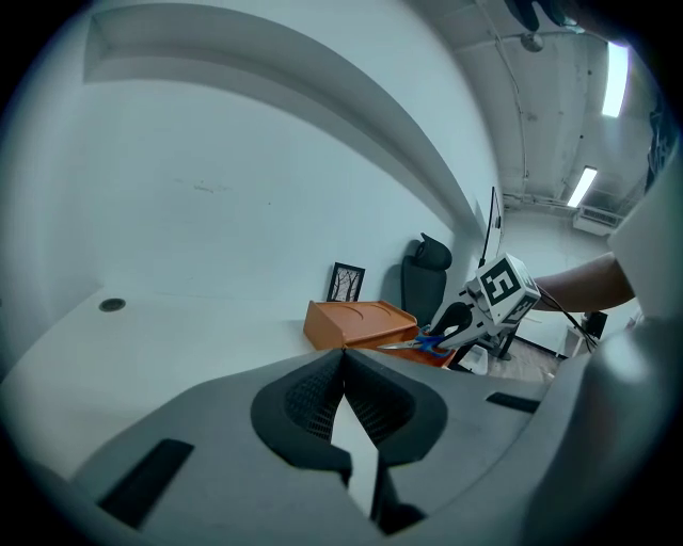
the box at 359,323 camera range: 40.9 cm
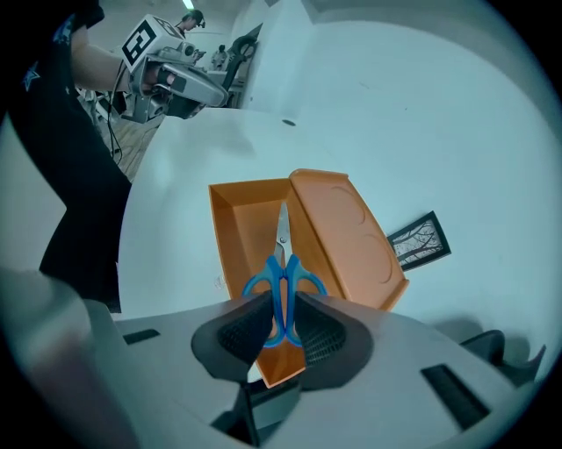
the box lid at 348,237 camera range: 23.1 cm
